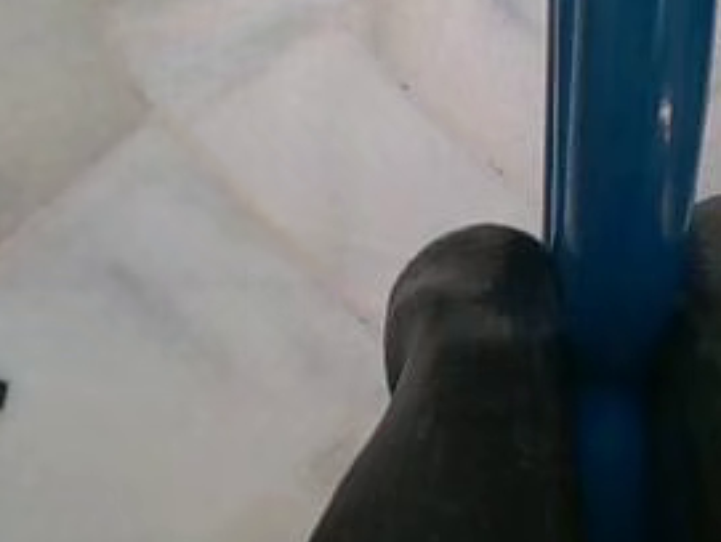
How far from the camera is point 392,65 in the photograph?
2.610ft

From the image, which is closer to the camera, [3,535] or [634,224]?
[634,224]

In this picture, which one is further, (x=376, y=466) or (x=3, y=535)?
(x=3, y=535)

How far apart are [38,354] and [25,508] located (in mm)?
113

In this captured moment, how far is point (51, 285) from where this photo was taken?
0.850 metres

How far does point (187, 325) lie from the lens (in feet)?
2.666

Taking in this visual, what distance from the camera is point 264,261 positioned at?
0.802m

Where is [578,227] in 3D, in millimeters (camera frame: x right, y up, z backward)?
(16, 3, -77)

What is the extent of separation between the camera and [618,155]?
7.3cm

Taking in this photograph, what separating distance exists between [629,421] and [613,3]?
29 millimetres

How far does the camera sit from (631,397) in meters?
0.076

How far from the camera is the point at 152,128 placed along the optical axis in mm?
844

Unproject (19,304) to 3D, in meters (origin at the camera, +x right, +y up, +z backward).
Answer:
(-0.253, -0.026, -0.855)

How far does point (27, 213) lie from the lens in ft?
2.837

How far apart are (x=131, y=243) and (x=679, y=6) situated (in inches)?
31.04

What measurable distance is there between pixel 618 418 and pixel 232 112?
2.526 feet

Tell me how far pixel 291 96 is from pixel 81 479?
320 mm

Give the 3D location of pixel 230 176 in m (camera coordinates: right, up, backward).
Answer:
(-0.093, 0.070, -0.819)

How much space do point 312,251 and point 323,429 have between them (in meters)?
0.128

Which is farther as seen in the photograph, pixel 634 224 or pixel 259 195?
pixel 259 195

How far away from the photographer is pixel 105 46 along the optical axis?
2.846 ft
